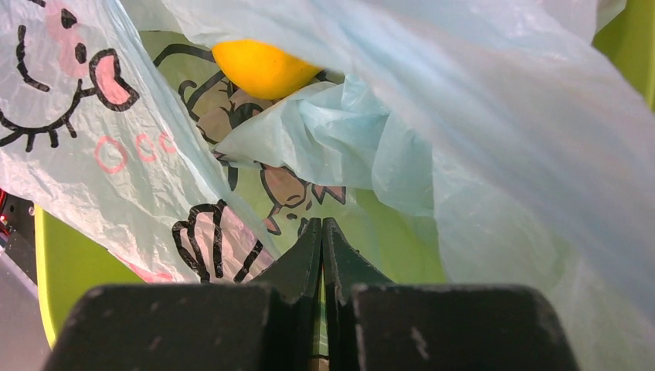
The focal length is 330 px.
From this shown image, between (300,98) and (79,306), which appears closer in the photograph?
(79,306)

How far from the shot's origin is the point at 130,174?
0.553 ft

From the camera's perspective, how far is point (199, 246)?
170 mm

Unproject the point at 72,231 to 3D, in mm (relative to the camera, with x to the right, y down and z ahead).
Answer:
(-141, 25, 184)

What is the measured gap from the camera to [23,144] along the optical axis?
0.16m

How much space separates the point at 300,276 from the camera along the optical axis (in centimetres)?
8.3

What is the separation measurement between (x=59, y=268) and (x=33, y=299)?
0.20 metres

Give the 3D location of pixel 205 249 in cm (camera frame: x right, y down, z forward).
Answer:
(-6.2, 3.2, 17.1)

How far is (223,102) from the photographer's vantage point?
0.21m

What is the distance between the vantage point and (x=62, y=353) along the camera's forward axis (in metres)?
0.03

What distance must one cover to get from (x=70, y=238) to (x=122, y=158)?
6.0 centimetres

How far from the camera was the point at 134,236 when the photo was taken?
6.59 inches

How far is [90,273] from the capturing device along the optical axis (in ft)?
0.62

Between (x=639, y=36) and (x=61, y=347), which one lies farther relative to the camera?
(x=639, y=36)

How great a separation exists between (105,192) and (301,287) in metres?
0.14

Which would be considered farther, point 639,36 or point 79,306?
point 639,36

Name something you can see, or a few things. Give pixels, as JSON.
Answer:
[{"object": "yellow lemon-like fruit", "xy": [263, 65]}]

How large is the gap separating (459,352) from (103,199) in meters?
0.19
